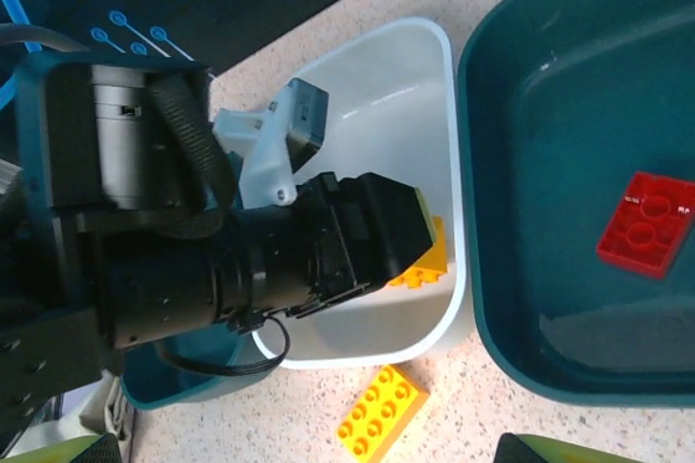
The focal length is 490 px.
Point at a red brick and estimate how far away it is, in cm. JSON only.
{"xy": [645, 222], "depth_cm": 25.4}
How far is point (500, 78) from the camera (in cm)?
32.3
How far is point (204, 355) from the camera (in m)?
0.470
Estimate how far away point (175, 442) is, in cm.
47.0
